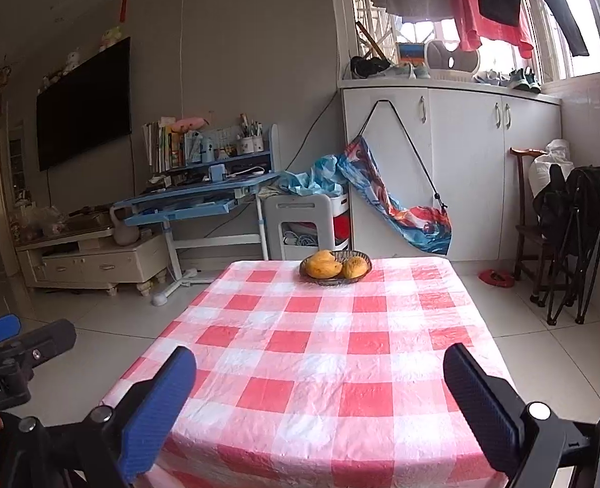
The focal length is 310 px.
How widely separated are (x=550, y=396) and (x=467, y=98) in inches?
50.81

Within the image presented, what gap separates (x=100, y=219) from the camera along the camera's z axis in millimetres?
1601

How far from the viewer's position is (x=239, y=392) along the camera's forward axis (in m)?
0.319

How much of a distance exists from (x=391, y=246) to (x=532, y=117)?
1.037m

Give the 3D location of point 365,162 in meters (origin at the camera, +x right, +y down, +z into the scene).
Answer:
(0.292, -0.369, 1.322)

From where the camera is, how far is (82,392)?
33.13 inches

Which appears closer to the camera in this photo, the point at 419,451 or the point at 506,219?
the point at 419,451

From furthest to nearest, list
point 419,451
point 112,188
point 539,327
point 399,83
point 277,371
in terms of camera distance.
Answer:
1. point 112,188
2. point 399,83
3. point 539,327
4. point 277,371
5. point 419,451

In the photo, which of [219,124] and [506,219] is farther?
[219,124]

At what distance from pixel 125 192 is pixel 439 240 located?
1972 mm

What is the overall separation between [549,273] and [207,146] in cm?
192.8

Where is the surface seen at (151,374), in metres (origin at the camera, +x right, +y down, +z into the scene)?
(-0.204, 0.171, 0.350)

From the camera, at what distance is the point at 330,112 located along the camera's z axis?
1.519 meters

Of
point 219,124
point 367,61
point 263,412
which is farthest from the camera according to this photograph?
point 219,124

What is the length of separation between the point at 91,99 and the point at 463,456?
8.244 feet

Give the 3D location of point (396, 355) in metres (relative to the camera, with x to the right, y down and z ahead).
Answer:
(0.120, 0.139, 0.351)

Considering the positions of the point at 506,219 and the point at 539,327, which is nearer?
the point at 539,327

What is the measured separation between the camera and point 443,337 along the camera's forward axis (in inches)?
14.50

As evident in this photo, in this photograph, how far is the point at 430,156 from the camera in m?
1.289

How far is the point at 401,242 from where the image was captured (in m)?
1.412

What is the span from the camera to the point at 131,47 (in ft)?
5.036

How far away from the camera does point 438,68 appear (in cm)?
138.1

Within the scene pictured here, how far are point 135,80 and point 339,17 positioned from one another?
1.337 metres
